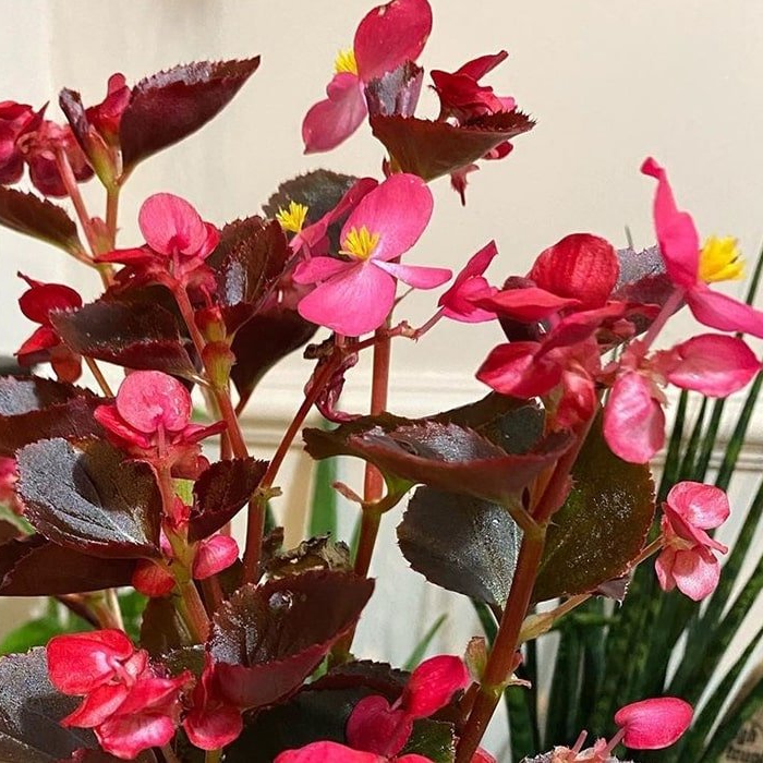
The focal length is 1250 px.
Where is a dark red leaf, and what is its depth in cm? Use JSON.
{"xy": [438, 455], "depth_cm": 42.3}
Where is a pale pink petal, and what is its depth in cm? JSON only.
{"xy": [673, 230], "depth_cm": 38.2}
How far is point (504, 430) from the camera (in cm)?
48.5
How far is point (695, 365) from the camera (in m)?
0.40
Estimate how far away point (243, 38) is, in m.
1.06
